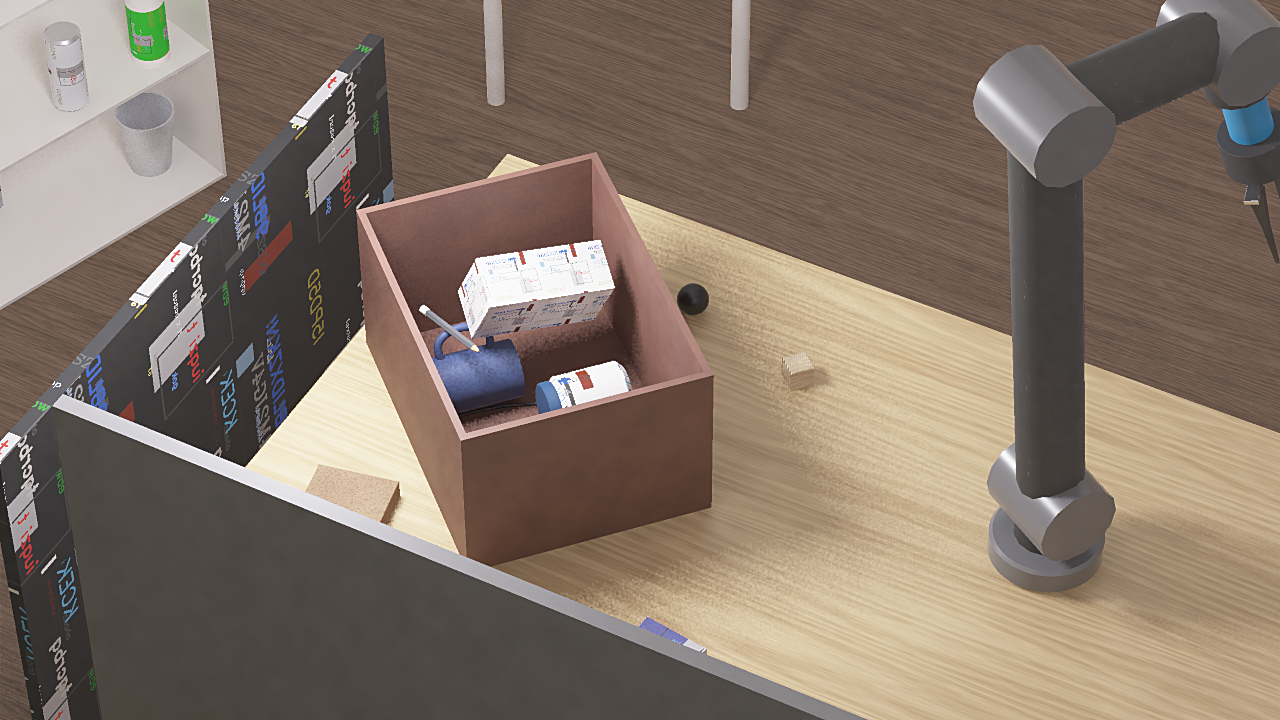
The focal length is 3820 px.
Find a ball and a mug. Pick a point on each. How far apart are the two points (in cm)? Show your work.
Ball: at (692, 299), depth ~ 466.0 cm
Mug: at (479, 372), depth ~ 452.3 cm
Offset in the image plane ~ 26.9 cm
Depth offset = 466.0 - 452.3 = 13.7 cm
Straight-line distance = sqrt(offset in the image plane**2 + depth offset**2) = sqrt(26.9**2 + 13.7**2) = 30.2 cm
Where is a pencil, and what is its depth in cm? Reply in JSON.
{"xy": [449, 328], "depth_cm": 451.1}
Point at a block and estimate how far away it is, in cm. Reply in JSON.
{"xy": [797, 371], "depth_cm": 457.7}
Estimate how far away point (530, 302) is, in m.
4.465
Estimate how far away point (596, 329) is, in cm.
466.7
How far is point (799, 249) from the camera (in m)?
5.727
